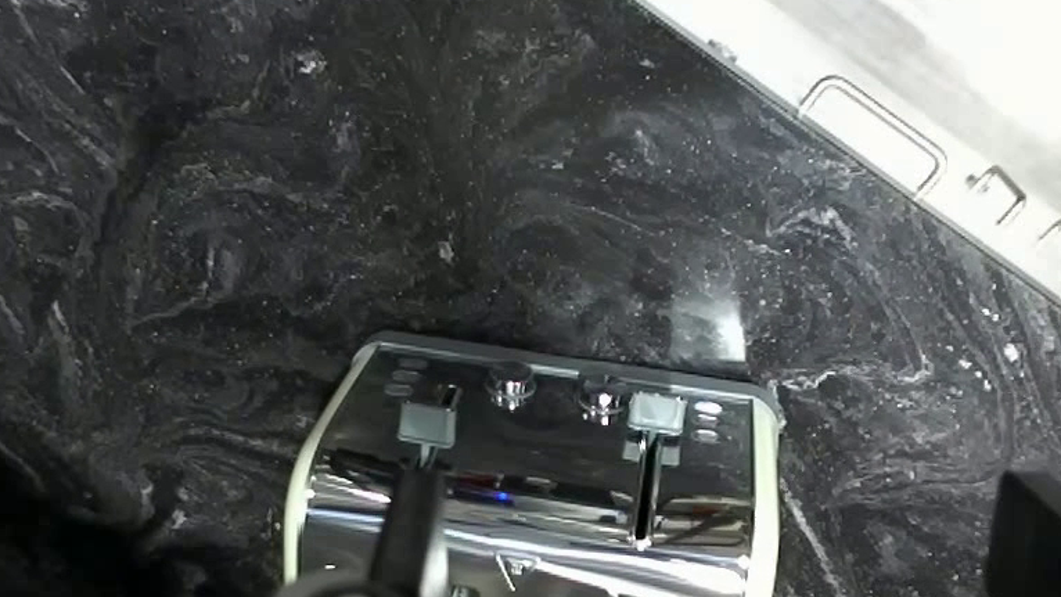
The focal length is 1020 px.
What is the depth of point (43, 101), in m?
0.634
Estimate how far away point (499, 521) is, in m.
0.552
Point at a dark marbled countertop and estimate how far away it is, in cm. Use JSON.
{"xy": [184, 212], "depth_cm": 65.0}
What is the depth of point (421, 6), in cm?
56.7
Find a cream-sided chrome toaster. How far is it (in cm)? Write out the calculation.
Location: (543, 504)
Opposite edges: (287, 499), (776, 569)
Size in the image = sqrt((776 - 287)**2 + (569 - 499)**2) = 494 px
Actual size ~ 26.8 cm
Distance = focal length * actual size / size in the image = 1020 * 26.8 / 494 = 55.3 cm
